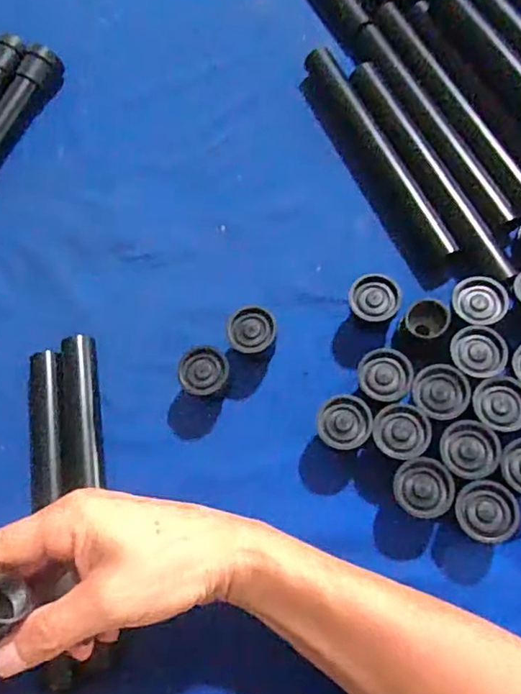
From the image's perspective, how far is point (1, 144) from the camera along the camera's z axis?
19.81 inches

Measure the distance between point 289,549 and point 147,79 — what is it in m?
0.44

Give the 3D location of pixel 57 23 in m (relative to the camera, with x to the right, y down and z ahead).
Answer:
(-0.201, -0.321, 0.557)

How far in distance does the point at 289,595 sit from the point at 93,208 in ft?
1.15

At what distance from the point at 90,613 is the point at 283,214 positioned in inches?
12.57

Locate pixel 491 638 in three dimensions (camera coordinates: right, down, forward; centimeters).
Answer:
(11.8, 15.0, 28.5)

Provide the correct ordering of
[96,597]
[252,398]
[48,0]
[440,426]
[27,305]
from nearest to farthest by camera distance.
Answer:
[96,597] → [440,426] → [252,398] → [27,305] → [48,0]

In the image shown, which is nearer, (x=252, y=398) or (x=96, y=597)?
(x=96, y=597)

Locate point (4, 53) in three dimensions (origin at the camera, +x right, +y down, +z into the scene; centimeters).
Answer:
(-23.6, -27.1, 51.8)

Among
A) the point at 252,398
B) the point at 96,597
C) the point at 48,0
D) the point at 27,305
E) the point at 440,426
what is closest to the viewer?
the point at 96,597

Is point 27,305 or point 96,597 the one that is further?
point 27,305

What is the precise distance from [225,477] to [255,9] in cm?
42.9

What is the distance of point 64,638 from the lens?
26.3cm

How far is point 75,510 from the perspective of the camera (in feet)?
0.92

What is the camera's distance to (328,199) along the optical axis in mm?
452

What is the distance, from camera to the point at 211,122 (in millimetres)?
499

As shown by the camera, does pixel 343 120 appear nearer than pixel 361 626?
No

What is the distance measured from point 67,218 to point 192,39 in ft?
0.70

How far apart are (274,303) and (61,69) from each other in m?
0.32

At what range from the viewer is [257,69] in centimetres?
50.7

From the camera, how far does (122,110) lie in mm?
511

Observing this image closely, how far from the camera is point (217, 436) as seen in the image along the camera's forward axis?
39.9 cm

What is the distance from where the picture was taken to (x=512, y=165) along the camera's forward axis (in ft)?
1.38
